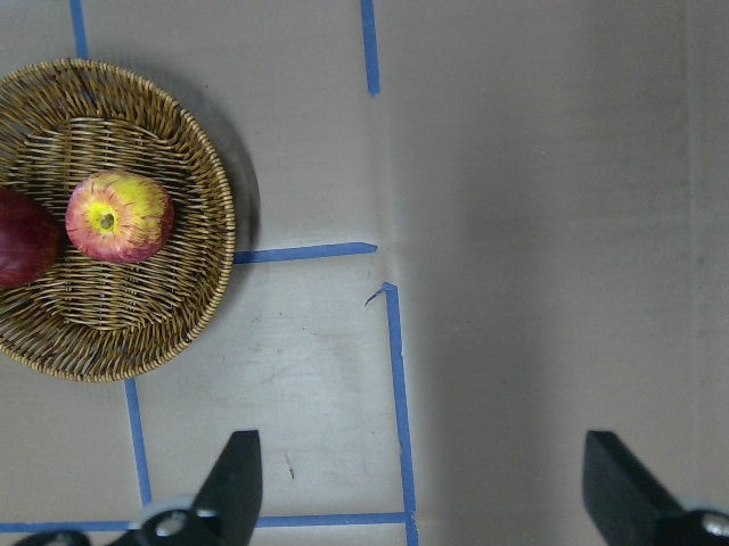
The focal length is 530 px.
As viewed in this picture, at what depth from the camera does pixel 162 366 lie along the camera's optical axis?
47.0 cm

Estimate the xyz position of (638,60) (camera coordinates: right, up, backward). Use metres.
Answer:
(0.200, 0.161, -0.401)

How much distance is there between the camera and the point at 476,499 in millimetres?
462

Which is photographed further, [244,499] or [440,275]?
[440,275]

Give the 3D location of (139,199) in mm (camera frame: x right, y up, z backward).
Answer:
(-176, 55, -397)

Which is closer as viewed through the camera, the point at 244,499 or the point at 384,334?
the point at 244,499

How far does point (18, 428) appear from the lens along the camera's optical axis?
48.8 cm

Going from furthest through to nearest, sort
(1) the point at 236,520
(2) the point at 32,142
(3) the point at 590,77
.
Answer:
(2) the point at 32,142 > (3) the point at 590,77 > (1) the point at 236,520

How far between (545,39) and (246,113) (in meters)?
0.241

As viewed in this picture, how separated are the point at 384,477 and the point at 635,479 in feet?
1.244

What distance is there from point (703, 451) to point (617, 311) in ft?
0.461

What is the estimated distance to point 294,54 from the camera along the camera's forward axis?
0.422m

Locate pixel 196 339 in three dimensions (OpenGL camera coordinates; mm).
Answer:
(-155, -58, -463)

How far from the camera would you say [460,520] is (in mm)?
466

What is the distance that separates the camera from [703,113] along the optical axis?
1.322 ft

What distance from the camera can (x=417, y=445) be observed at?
46.0 cm

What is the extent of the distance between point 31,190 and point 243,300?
0.202 m

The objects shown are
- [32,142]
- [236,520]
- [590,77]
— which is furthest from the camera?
[32,142]

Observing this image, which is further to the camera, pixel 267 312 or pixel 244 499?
pixel 267 312

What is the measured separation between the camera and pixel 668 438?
440 mm

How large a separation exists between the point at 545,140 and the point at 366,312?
199mm

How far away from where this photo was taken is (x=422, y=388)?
453 millimetres

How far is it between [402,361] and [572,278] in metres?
0.155
